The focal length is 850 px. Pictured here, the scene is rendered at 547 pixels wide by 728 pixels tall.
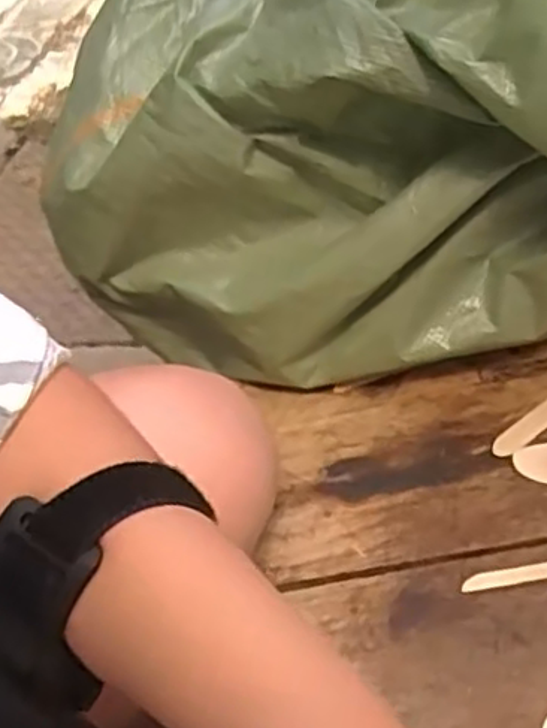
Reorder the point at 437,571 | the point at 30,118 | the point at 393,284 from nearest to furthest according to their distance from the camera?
the point at 437,571 → the point at 393,284 → the point at 30,118

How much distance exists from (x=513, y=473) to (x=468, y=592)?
0.079 meters

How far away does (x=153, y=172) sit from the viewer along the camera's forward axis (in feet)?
1.585

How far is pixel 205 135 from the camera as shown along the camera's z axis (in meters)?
0.469

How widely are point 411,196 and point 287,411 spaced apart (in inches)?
5.87

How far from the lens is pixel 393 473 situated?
0.479 metres

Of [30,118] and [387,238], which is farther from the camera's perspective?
[30,118]

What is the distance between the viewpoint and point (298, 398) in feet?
1.735

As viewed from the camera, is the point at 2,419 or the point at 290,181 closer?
the point at 2,419

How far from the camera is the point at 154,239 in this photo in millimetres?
518

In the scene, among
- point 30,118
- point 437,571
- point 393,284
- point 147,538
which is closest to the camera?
point 147,538

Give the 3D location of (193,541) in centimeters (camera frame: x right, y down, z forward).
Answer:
(-2.3, 5.2, 27.0)

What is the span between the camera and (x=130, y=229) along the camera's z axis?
1.690 ft

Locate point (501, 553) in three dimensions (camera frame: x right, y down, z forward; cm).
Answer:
(11.6, 9.6, 43.3)

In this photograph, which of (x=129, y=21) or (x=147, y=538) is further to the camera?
(x=129, y=21)

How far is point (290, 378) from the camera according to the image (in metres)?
0.516

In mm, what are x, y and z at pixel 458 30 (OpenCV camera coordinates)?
(91, -166, 400)

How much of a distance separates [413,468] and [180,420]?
0.524 feet

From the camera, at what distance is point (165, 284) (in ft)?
1.719

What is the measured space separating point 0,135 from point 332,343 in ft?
4.555

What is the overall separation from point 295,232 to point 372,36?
0.447 feet

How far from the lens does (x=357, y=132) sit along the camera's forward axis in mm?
478

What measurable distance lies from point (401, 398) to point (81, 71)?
27.9 centimetres
